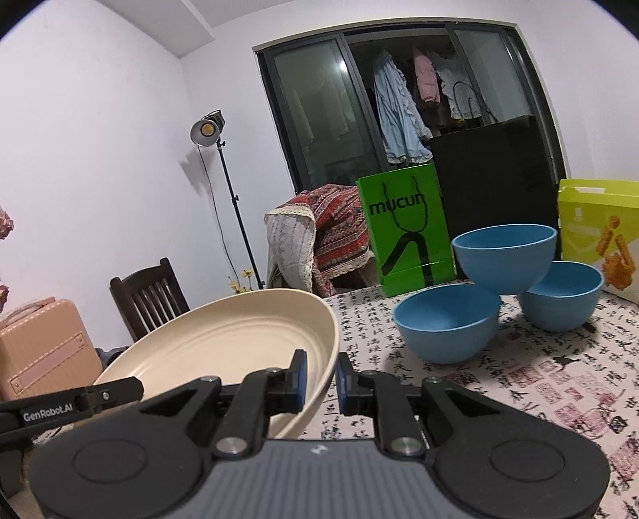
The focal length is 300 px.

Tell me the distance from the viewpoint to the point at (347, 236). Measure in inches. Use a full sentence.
The depth of the point at (347, 236) is 47.2 inches.
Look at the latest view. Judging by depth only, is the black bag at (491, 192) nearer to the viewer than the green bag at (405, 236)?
yes
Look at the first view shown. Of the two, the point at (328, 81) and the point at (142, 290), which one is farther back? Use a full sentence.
Between the point at (328, 81) and the point at (142, 290), the one lying at greater depth is the point at (328, 81).
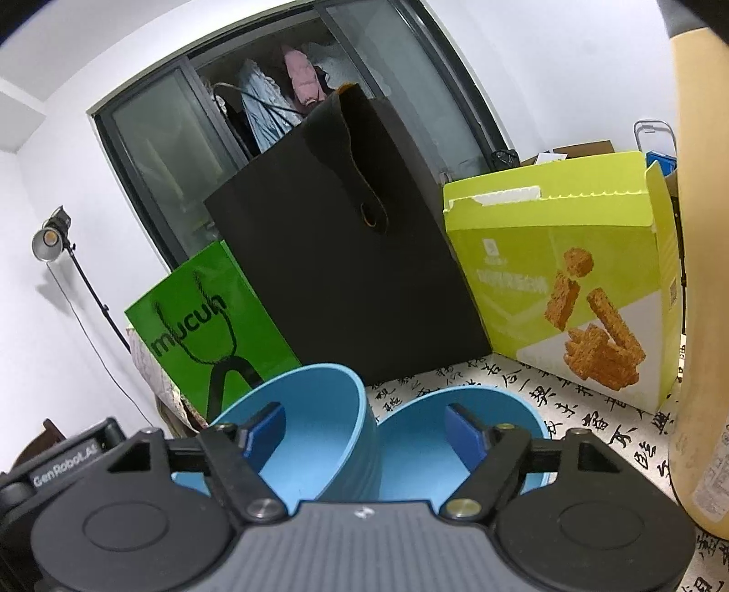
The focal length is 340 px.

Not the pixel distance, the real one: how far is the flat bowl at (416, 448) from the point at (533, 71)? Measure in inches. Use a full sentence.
The actual distance between the flat bowl at (416, 448) and the point at (533, 71) is close to 105.0 inches.
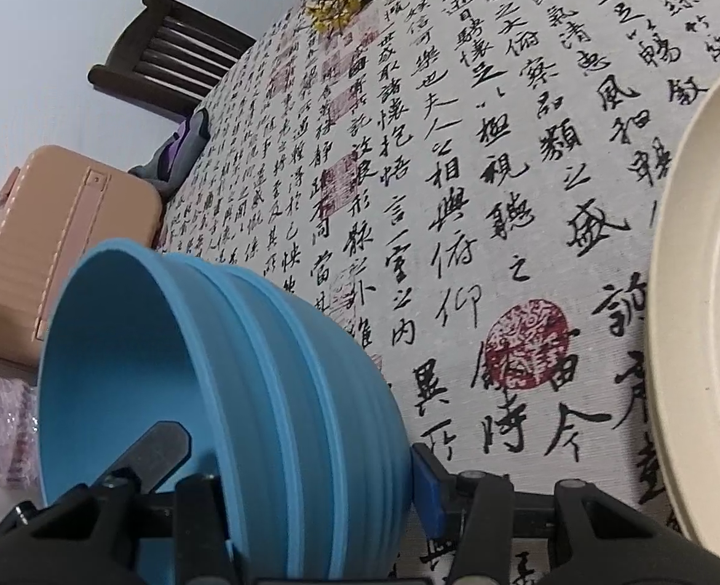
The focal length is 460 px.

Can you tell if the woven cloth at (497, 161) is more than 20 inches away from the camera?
no
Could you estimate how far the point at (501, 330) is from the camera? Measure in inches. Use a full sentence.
The depth of the point at (501, 330) is 8.1 inches.
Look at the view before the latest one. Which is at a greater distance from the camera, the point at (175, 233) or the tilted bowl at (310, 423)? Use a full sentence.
For the point at (175, 233) versus the tilted bowl at (310, 423), the deeper object is the point at (175, 233).
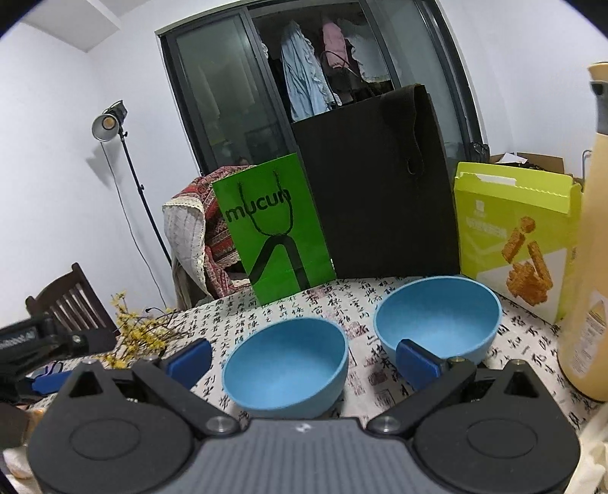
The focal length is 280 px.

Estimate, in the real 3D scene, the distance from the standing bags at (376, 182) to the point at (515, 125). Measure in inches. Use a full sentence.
As the crow flies, the standing bags at (376, 182) to the point at (515, 125) is 100.3 inches.
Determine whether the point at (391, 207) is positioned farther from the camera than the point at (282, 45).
no
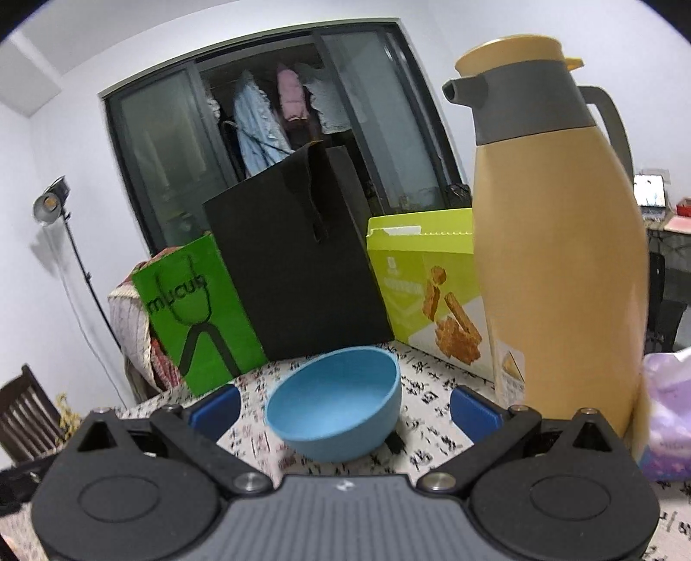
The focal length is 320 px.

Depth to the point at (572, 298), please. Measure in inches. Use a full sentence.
The picture puts the point at (572, 298) at a depth of 6.1 inches.
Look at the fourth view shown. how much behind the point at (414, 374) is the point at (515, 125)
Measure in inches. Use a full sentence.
The camera's distance to the point at (515, 125) is greater than its distance to the point at (414, 374) by 66.0 inches.
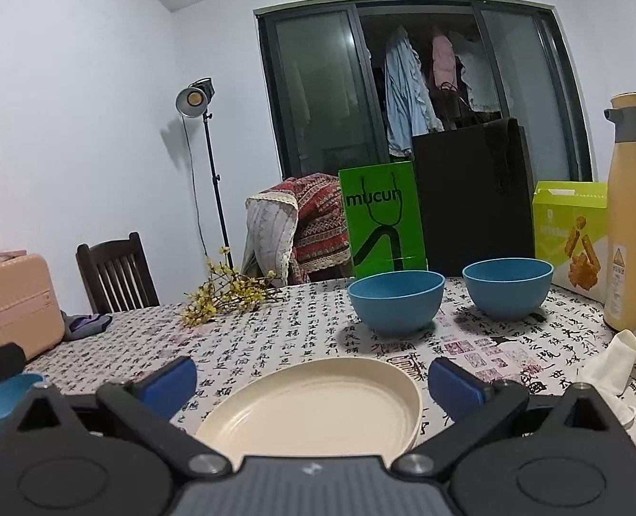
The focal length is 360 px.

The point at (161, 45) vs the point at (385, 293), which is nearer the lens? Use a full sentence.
Between the point at (385, 293) and the point at (161, 45), the nearer to the camera turns out to be the point at (385, 293).
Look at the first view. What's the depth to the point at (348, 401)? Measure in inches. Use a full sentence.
The point at (348, 401) lies at roughly 3.7 inches from the camera.
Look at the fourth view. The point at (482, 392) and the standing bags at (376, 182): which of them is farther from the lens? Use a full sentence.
Out of the point at (482, 392) and the standing bags at (376, 182), the one further from the camera is the standing bags at (376, 182).
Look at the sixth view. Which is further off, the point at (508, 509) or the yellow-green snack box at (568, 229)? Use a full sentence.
Seen from the camera, of the point at (508, 509) and the yellow-green snack box at (568, 229) the further one is the yellow-green snack box at (568, 229).
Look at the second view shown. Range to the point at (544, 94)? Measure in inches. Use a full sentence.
Looking through the camera, the point at (544, 94) is about 69.2 inches away.
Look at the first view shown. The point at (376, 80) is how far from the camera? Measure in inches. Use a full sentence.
The camera's distance to the point at (376, 80) comes out to 90.3 inches.
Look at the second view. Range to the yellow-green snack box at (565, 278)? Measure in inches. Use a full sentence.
Measured from the camera, the yellow-green snack box at (565, 278) is 8.7 inches away.
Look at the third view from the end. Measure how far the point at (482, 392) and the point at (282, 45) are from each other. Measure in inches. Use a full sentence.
In the real scene, the point at (482, 392) and the point at (282, 45) are separated by 117.2 inches, point to point.
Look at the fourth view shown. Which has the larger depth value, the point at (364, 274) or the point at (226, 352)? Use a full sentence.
Between the point at (364, 274) and the point at (226, 352), the object deeper in the scene is the point at (364, 274).
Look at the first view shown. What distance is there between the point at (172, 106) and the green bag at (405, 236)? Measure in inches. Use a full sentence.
The actual distance between the point at (172, 106) and the green bag at (405, 236) is close to 75.0 inches.
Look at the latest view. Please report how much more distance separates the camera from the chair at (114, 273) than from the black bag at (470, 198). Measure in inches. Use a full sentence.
The chair at (114, 273) is more remote from the camera than the black bag at (470, 198) by 20.3 inches.
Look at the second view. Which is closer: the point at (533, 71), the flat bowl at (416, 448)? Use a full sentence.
Between the point at (533, 71) and the flat bowl at (416, 448), the one that comes first in depth is the flat bowl at (416, 448).
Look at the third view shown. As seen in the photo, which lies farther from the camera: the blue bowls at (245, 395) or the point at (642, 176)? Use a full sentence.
From the camera's viewpoint, the farther of the blue bowls at (245, 395) and the point at (642, 176) is the point at (642, 176).
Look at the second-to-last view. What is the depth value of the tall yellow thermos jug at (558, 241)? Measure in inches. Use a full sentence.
Looking through the camera, the tall yellow thermos jug at (558, 241) is about 5.9 inches away.
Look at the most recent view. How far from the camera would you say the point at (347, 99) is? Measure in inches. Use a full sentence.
The range from the camera to the point at (347, 99) is 88.2 inches.
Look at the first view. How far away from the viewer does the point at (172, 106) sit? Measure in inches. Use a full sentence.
The z-distance from the camera to the point at (172, 106) is 62.0 inches.
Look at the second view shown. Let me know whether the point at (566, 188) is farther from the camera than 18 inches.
no
